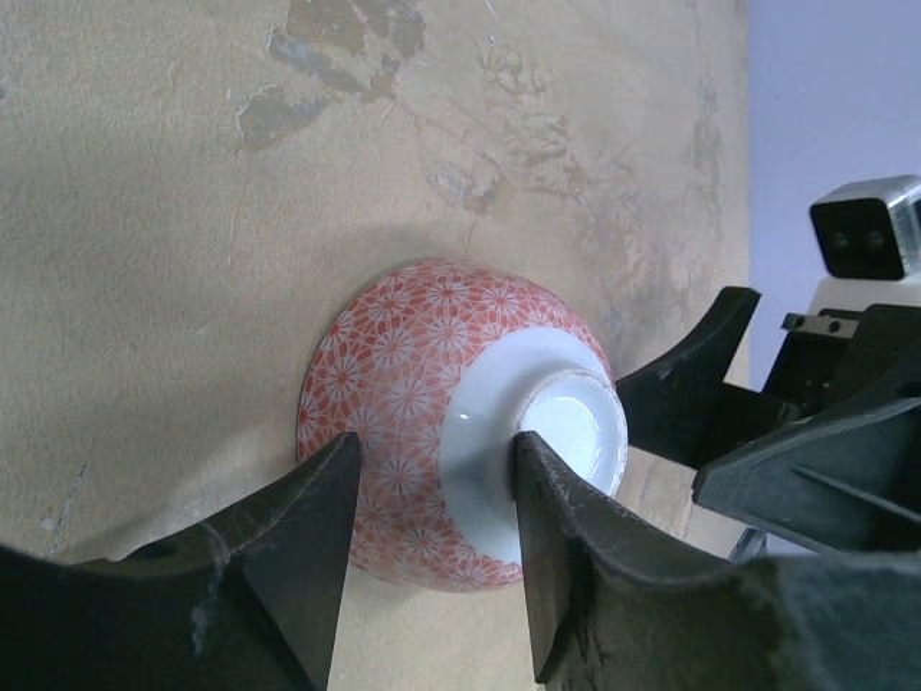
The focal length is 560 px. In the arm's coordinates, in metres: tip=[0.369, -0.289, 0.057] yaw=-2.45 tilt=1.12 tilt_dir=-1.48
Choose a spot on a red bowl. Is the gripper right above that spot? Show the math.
Red bowl: at (418, 360)
Spot straight below the gripper: (436, 444)
Gap right in the picture ≈ -0.003 m
Gap up in the picture ≈ 0.022 m
Picture right, in the arm's axes = (cos(yaw), sin(yaw)) = (cos(-2.45), sin(-2.45)) = (-0.770, -0.638)
Picture up, in the arm's axes = (-sin(yaw), cos(yaw)) = (0.638, -0.770)
Move = gap right × picture right + gap up × picture up = -0.003 × (-0.770, -0.638) + 0.022 × (0.638, -0.770) = (0.016, -0.015) m
New position = tip + move = (0.369, -0.289) + (0.016, -0.015) = (0.385, -0.304) m
Length of the move = √(0.016² + (-0.015)²) = 0.022 m
Lined up (within 0.02 m)? 0.022 ≥ 0.02, so no
